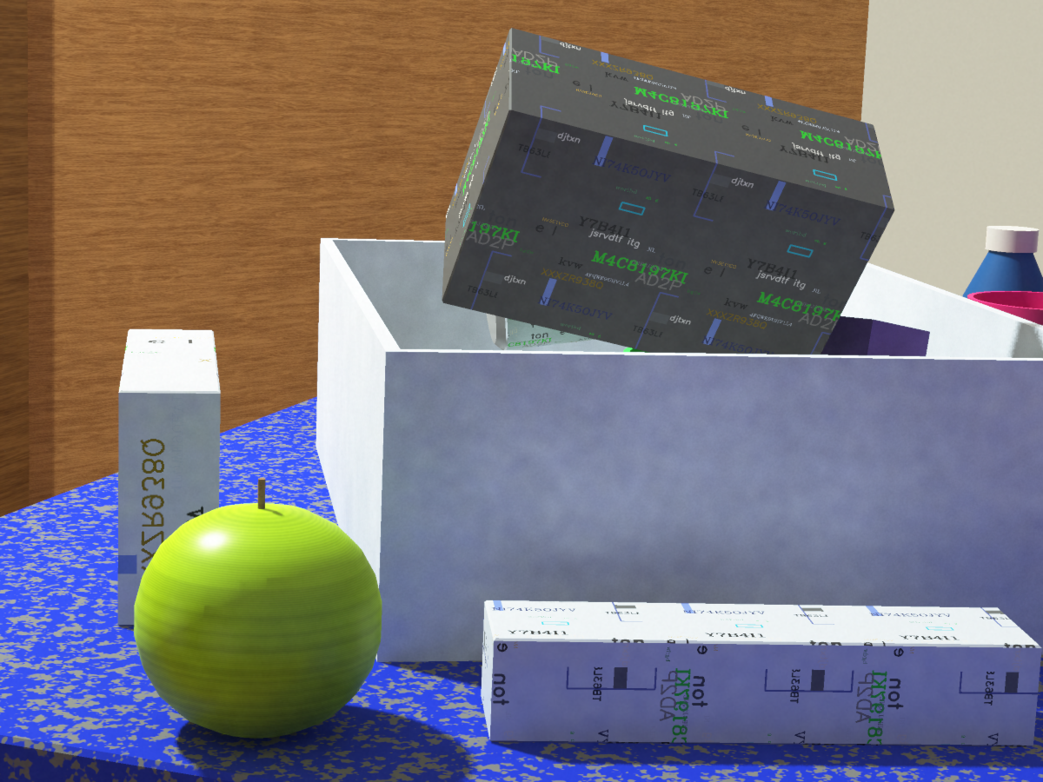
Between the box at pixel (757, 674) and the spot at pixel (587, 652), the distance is 5.9 cm.
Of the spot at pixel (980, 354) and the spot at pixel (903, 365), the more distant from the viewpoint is the spot at pixel (980, 354).
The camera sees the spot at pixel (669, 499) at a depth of 77.5 cm.
